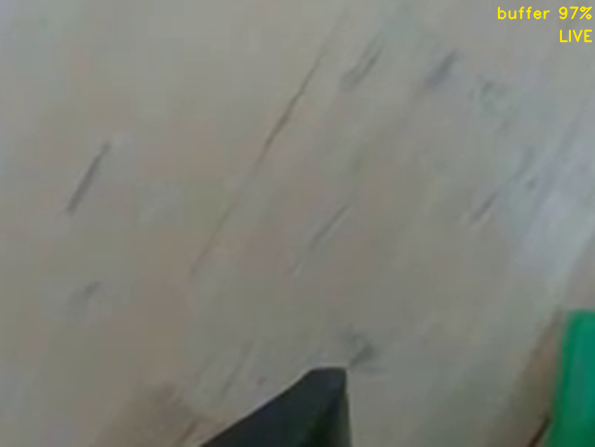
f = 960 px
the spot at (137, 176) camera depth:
5.0 inches
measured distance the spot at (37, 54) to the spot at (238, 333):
1.7 inches
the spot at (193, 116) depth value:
5.0 inches
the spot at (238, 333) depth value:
4.9 inches
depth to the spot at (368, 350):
4.8 inches
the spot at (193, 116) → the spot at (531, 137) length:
1.7 inches
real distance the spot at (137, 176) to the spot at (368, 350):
1.4 inches
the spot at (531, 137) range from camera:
4.8 inches
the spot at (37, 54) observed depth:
5.1 inches
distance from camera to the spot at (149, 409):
4.9 inches
